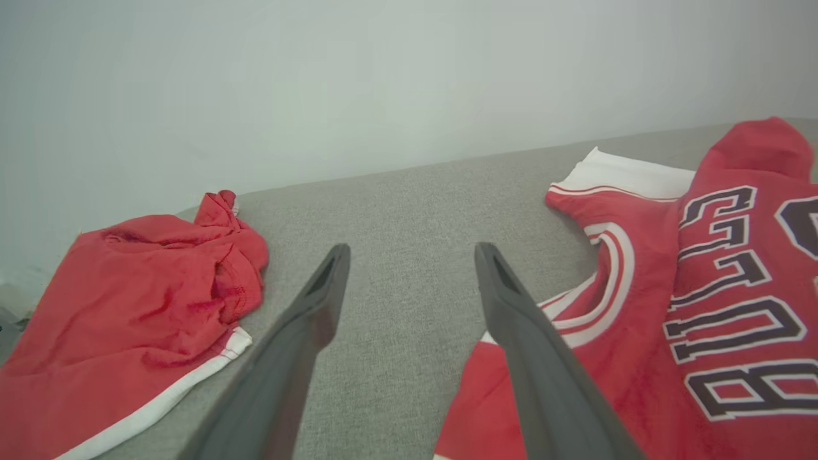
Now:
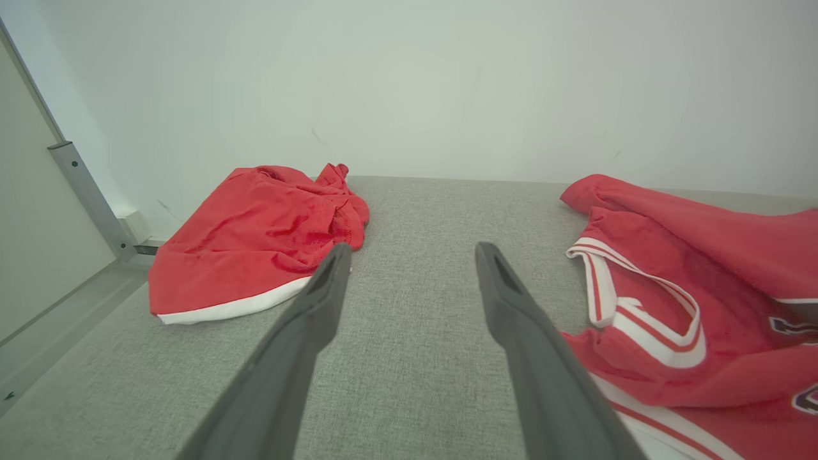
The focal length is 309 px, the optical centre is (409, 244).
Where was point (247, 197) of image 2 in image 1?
[97, 275]
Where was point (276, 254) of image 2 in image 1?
[146, 351]
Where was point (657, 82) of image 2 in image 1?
[552, 31]
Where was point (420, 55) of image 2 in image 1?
[293, 35]
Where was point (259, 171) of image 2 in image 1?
[105, 236]
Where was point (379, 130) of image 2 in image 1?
[270, 129]
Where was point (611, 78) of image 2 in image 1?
[506, 33]
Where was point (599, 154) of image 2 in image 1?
[509, 115]
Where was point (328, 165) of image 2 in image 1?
[207, 195]
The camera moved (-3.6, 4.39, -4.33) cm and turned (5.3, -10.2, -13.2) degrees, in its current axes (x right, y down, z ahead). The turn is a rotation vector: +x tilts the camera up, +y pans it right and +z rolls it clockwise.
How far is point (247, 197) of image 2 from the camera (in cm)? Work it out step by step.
Same point in image 1: (97, 275)
Lens distortion: too large to triangulate
Depth ≈ 31.2 cm
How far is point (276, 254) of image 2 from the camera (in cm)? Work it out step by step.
Same point in image 1: (146, 351)
Lens distortion: too large to triangulate
Depth ≈ 26.2 cm
